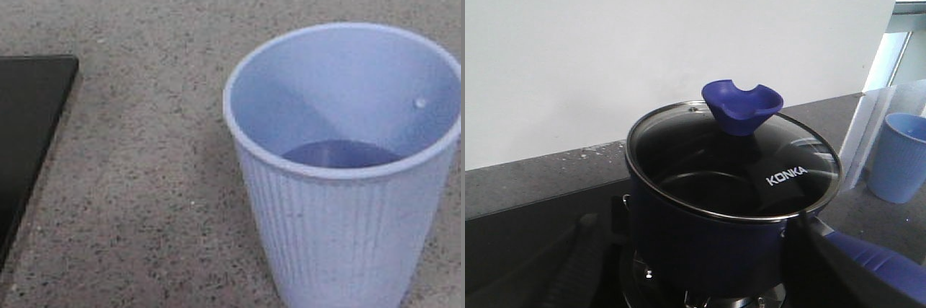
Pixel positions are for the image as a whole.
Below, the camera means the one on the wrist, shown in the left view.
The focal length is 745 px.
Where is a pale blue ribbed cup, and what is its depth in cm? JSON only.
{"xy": [348, 171], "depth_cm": 22.9}
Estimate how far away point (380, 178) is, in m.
0.227
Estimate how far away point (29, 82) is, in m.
0.455
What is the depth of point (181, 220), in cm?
36.8
